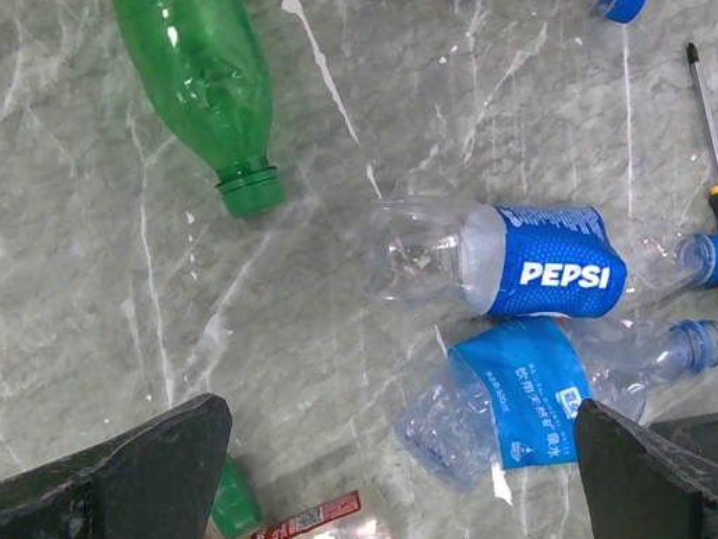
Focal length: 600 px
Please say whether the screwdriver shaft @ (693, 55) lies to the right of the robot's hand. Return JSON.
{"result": true}

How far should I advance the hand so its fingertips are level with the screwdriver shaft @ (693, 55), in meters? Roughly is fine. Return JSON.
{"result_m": 0.32}

